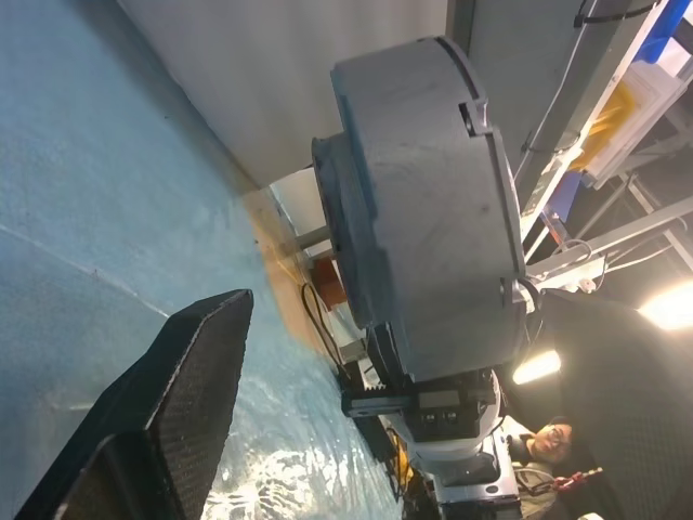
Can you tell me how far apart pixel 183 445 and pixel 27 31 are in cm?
33.9

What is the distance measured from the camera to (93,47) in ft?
1.249

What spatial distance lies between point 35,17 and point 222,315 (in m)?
0.347

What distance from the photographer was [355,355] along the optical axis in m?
0.900

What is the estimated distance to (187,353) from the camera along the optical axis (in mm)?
69

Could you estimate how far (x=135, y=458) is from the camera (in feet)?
0.193

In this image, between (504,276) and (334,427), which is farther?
(334,427)

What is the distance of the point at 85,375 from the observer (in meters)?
0.181

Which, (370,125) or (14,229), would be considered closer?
(370,125)

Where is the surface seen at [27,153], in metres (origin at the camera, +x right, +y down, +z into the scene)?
(-0.168, -0.058, 0.218)

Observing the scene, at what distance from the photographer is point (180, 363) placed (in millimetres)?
67

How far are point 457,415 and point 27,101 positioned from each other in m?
0.294

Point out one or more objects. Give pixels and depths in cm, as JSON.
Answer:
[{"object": "grey side wall", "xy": [433, 217], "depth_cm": 9.9}]

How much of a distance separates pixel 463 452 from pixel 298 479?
0.676 feet

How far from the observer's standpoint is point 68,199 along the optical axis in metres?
0.233

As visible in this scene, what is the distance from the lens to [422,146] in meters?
0.099

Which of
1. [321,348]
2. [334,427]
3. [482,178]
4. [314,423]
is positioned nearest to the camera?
[482,178]

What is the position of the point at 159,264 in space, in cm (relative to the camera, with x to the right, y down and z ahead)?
(-13.6, 0.1, 30.5)
